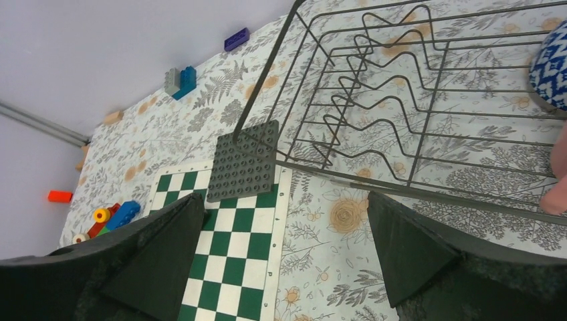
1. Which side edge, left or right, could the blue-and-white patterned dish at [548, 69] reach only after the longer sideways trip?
Left
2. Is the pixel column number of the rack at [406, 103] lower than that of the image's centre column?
No
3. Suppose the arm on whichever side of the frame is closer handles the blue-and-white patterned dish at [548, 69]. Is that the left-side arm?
No
